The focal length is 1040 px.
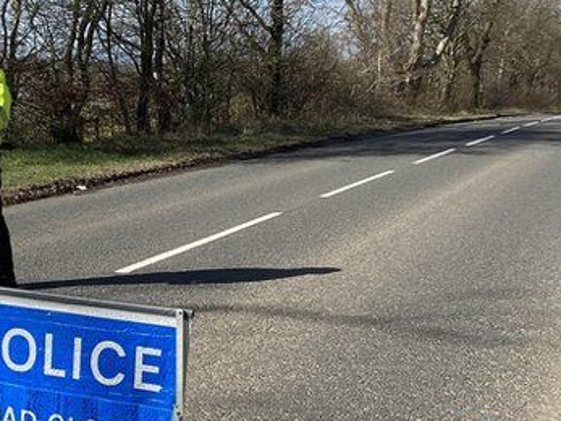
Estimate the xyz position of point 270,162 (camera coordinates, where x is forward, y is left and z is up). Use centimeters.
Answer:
(2051, 21, 94)

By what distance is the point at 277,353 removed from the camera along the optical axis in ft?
20.2

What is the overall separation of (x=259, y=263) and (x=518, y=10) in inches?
2578

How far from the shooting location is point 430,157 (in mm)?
21840

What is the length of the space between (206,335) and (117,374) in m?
2.75

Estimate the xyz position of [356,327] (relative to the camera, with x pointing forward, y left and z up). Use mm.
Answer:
(6885, -488, -766)

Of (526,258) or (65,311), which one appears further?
(526,258)

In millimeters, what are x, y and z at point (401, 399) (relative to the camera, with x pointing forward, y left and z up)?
(5416, -612, -964)

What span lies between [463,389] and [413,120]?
3599 centimetres

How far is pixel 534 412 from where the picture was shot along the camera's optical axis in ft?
17.6

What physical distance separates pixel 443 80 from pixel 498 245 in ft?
159

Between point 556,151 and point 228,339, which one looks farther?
point 556,151

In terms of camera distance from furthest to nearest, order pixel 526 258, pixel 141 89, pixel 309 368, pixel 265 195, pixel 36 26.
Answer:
1. pixel 141 89
2. pixel 36 26
3. pixel 265 195
4. pixel 526 258
5. pixel 309 368

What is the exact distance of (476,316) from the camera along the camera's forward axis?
7.38 m

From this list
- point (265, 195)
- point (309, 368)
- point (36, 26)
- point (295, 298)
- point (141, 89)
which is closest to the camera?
point (309, 368)

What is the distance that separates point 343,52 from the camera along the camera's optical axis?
127 feet

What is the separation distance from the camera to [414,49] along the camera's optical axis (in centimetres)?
5090

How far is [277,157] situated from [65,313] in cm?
1814

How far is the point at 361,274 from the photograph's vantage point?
871 cm

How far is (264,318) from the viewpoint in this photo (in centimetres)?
707

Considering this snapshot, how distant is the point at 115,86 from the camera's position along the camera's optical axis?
23.0m

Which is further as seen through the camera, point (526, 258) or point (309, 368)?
point (526, 258)

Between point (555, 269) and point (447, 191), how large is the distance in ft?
19.5
